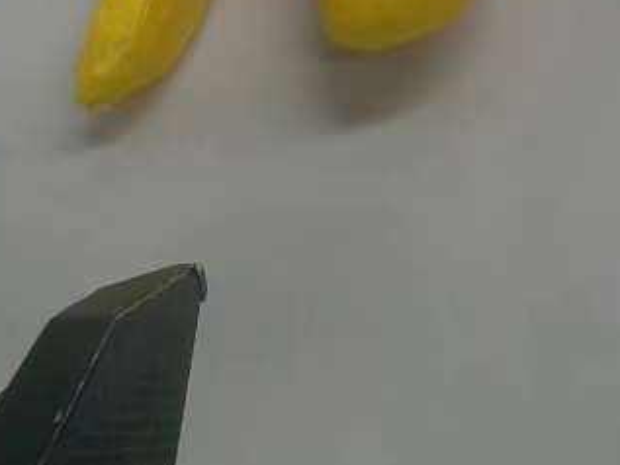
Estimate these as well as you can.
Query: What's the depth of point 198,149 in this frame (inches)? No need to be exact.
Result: 9
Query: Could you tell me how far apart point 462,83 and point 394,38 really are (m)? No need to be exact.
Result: 0.03
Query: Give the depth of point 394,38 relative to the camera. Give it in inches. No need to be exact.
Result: 8
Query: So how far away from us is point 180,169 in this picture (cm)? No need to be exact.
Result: 21
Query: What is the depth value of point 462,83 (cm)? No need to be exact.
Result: 22
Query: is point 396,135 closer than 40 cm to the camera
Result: Yes
